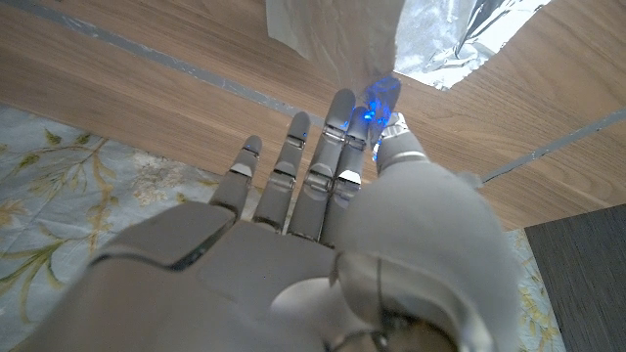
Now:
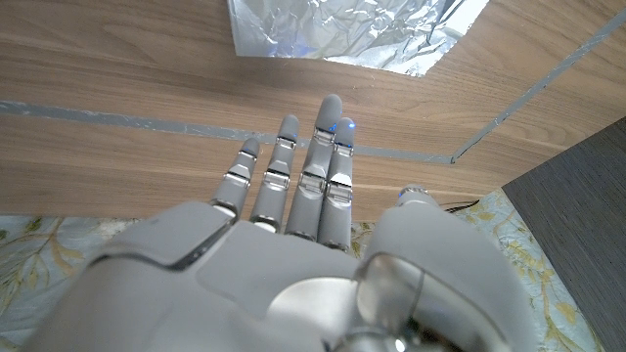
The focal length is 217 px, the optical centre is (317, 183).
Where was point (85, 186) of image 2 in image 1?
[129, 115]
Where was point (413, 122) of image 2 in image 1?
[443, 133]
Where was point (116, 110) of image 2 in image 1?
[168, 51]
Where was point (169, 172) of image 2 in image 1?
[201, 122]
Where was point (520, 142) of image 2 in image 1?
[556, 185]
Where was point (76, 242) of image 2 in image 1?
[113, 163]
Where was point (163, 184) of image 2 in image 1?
[194, 131]
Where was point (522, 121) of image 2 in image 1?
[563, 163]
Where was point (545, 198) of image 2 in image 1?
[574, 258]
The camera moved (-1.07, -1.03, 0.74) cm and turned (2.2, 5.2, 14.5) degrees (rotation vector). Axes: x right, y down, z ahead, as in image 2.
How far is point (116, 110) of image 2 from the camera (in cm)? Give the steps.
Same point in image 1: (168, 51)
Lens distortion: small, but non-square pixels can throw off triangulation
Depth ≈ 24.4 cm
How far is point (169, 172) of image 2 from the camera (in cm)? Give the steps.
Same point in image 1: (201, 122)
Lens distortion: small
With the camera's turn undone = (201, 122) rotated by (-2.2, -5.2, -14.5) degrees = (164, 163)
Parallax in y = 163 - 172 = -9 px, too small to triangulate
Depth ≈ 33.9 cm
